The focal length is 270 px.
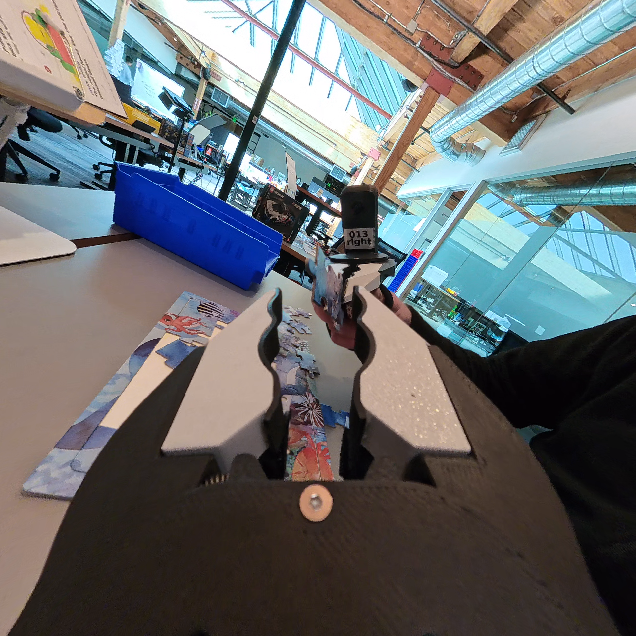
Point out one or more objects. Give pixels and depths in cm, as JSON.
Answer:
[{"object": "table", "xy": [103, 309], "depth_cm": 29.2}]

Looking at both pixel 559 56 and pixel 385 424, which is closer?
pixel 385 424

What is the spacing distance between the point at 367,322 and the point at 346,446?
0.245 meters

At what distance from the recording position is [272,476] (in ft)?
0.737

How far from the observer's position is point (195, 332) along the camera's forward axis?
1.115 feet

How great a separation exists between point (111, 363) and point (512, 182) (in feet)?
16.368

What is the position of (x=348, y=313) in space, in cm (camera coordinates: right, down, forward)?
(2.9, -0.4, 25.3)

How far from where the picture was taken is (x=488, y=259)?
299.7cm

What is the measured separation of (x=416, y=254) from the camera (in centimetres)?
469.4

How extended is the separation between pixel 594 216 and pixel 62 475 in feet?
16.219

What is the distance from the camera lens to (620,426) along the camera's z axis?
29.3 cm

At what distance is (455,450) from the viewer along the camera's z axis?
6.2 centimetres

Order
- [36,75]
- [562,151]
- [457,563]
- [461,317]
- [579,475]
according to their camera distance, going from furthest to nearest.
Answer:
[461,317] → [562,151] → [579,475] → [36,75] → [457,563]

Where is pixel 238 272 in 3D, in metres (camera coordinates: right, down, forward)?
(-0.153, -0.088, 0.515)

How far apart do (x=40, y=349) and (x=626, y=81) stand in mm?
4066

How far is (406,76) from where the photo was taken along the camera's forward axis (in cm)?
340.1

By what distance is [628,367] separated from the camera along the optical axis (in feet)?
1.033

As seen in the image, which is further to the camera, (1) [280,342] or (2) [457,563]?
(1) [280,342]
